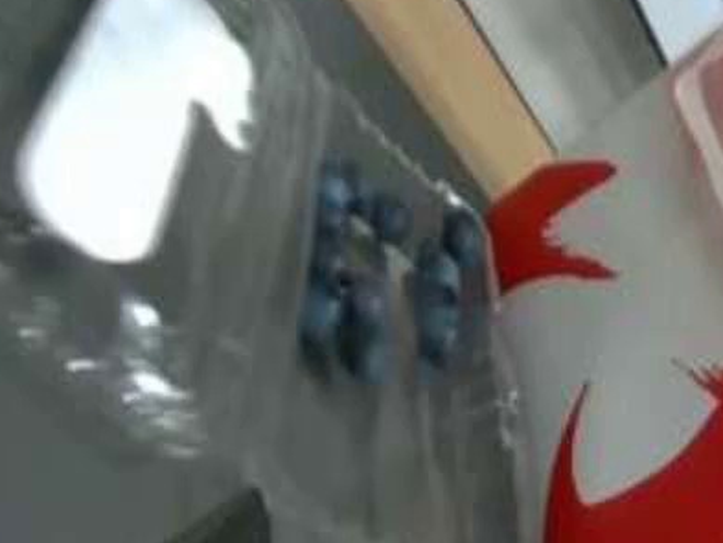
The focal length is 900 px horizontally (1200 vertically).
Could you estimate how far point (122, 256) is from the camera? Somewhere near 267 millimeters.
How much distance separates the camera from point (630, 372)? Roughly 428 millimeters.
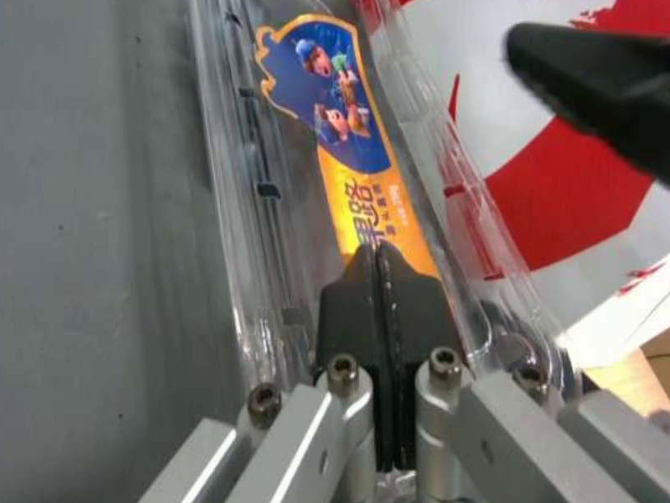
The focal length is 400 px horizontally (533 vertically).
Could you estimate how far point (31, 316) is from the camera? Somewhere near 99 millimeters.
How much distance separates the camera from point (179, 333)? Roughly 120 millimeters.
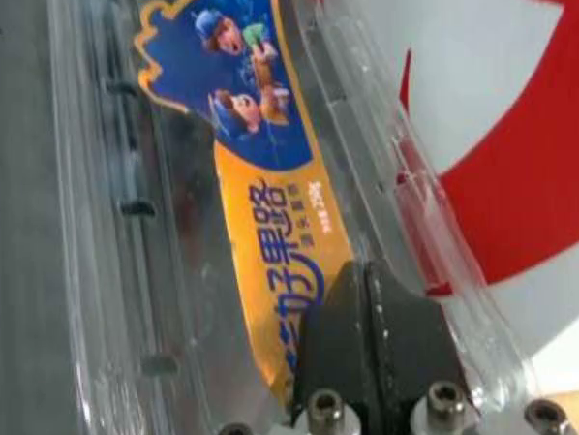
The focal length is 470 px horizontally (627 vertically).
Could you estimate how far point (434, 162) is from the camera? Somewhere near 227 millimeters.
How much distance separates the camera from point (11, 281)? Roughly 129 millimeters.
